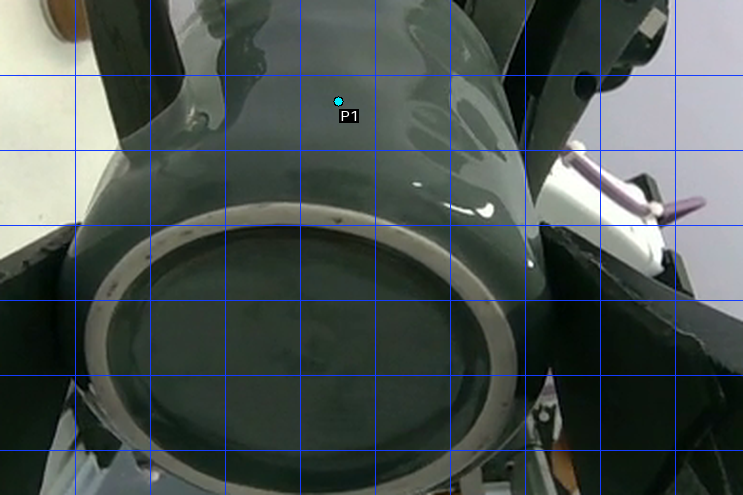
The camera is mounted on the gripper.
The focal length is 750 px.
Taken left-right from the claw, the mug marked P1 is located 0.006 m right.
